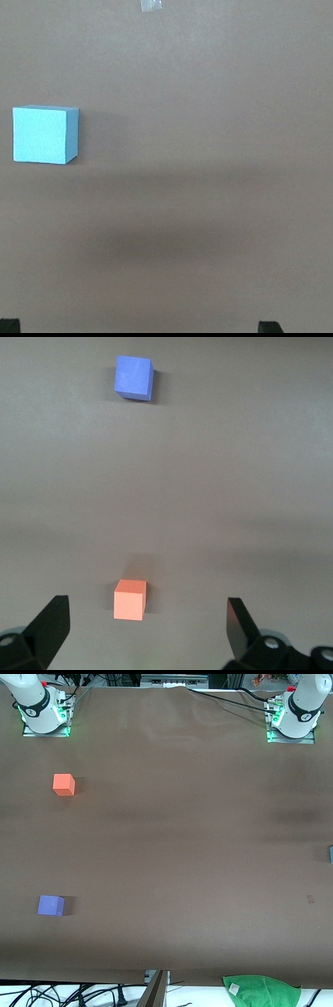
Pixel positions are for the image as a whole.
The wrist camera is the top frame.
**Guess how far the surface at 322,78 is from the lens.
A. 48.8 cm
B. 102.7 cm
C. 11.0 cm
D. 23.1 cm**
A

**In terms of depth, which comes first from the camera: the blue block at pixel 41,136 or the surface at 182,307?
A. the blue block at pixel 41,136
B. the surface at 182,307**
A

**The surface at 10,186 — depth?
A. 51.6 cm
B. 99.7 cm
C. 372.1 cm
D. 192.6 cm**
A

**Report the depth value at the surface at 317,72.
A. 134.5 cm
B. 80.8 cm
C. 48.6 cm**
C

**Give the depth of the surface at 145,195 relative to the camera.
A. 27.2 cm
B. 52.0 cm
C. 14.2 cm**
B

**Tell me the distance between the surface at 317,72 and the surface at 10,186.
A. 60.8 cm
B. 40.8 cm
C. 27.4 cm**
B

